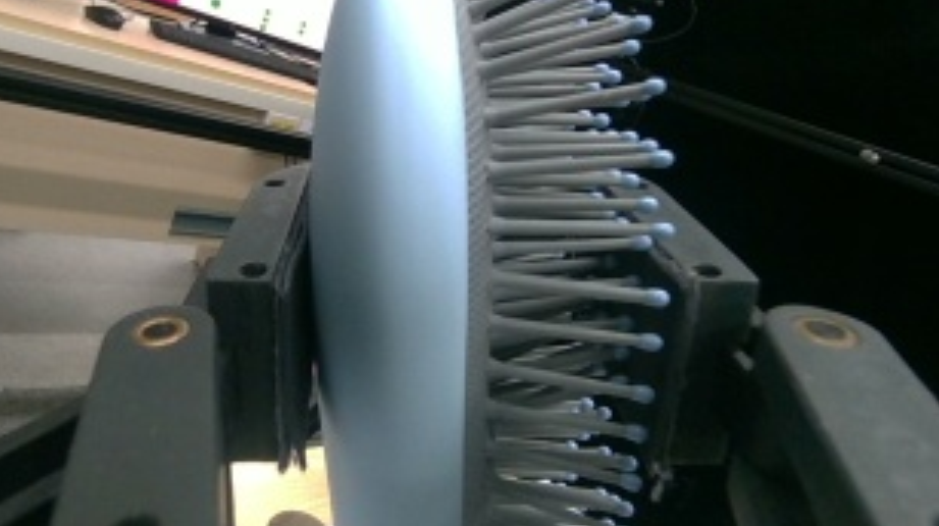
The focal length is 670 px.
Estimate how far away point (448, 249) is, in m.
0.07
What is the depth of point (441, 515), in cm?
7.6
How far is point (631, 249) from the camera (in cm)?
8.6
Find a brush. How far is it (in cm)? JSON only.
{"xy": [469, 429], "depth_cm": 7.6}
